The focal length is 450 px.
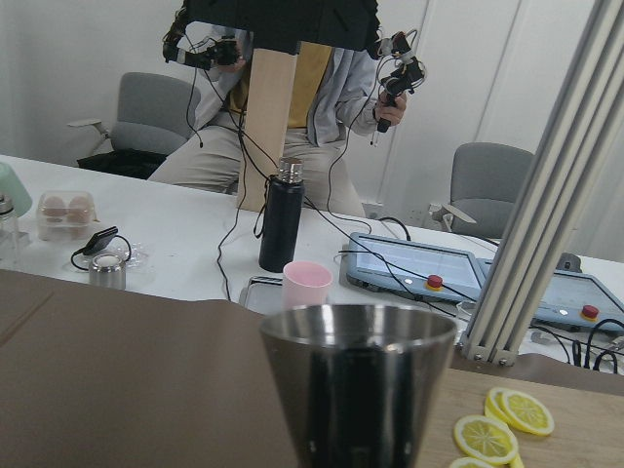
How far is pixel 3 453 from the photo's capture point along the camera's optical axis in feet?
1.20

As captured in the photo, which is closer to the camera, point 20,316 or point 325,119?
point 20,316

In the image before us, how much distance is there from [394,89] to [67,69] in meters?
1.92

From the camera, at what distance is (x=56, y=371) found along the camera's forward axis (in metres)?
0.45

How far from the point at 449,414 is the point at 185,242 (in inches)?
26.50

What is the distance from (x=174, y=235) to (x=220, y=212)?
179 mm

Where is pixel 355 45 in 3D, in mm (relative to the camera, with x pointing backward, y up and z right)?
(-1027, 433, 97)

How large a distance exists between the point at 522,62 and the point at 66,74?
2300 mm

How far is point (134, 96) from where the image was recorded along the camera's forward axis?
2.25 metres

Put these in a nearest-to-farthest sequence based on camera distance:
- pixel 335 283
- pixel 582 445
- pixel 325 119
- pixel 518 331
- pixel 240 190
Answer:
pixel 582 445
pixel 518 331
pixel 335 283
pixel 240 190
pixel 325 119

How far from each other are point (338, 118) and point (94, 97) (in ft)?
4.88

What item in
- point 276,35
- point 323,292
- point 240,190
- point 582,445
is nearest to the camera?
point 582,445

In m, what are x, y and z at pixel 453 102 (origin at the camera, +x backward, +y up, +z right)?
(-2.348, 0.693, 0.731)

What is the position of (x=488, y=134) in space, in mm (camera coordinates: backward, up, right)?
(-2399, 543, 933)

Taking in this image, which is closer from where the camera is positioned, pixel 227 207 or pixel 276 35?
pixel 276 35

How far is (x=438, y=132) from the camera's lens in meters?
2.41

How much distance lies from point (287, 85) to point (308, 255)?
407mm

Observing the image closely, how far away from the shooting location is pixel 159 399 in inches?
17.52

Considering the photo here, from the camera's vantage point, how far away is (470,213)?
2060 mm

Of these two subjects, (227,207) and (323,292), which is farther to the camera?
(227,207)

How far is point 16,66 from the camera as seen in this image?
7.521ft

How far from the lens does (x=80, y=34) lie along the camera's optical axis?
2.24 meters

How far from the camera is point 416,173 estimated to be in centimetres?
250.1
